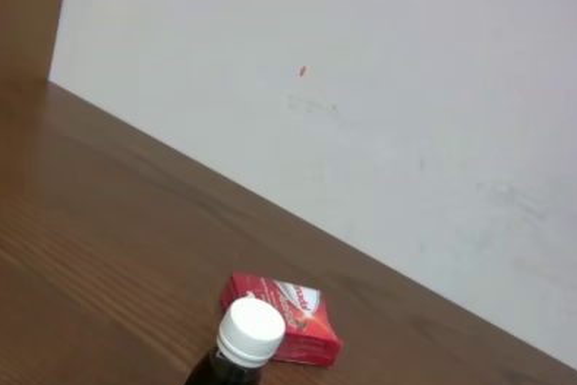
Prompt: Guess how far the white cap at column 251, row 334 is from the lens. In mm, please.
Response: 217 mm.

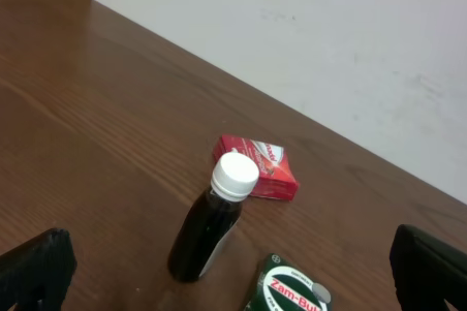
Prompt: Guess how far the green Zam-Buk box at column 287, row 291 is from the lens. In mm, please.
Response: 263 mm.

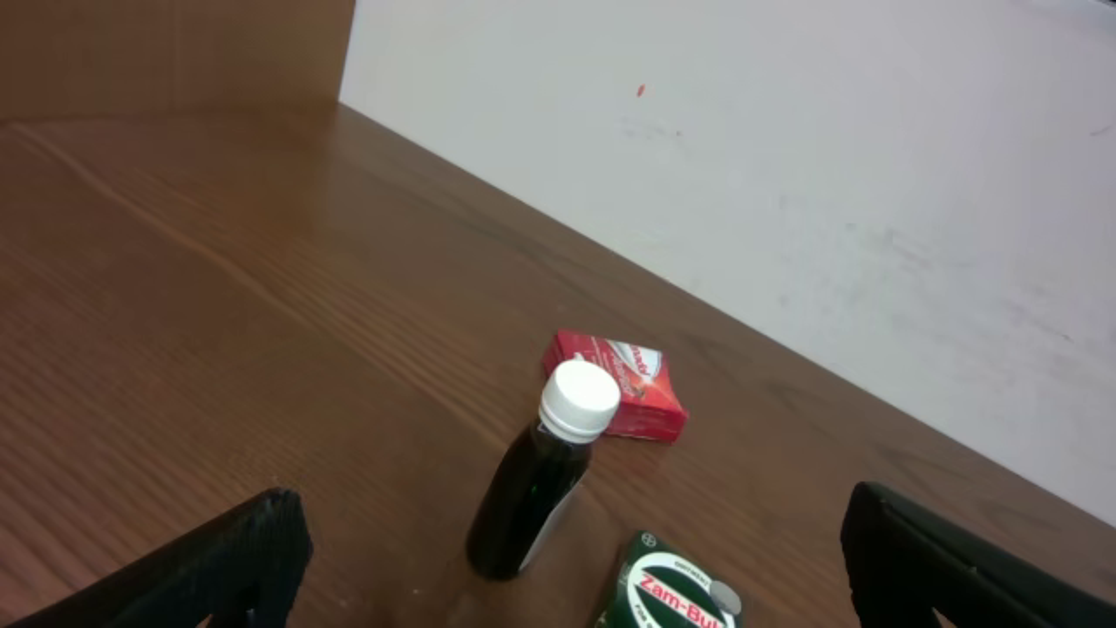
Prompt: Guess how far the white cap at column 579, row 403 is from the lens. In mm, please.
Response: 217 mm.

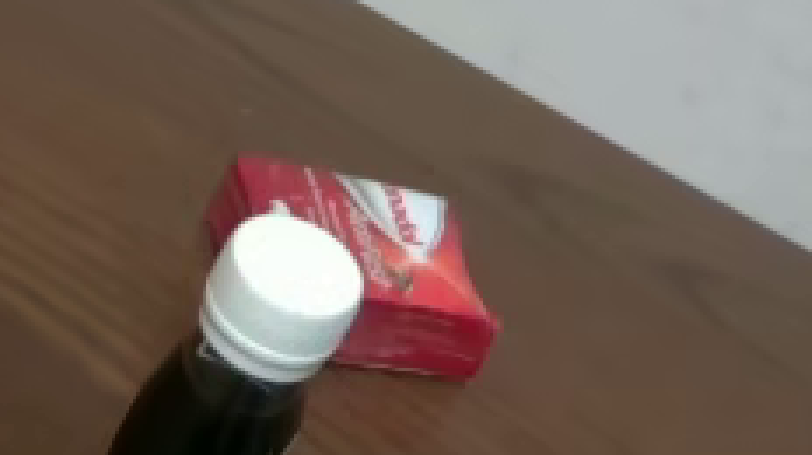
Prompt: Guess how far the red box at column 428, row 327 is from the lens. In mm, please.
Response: 376 mm.

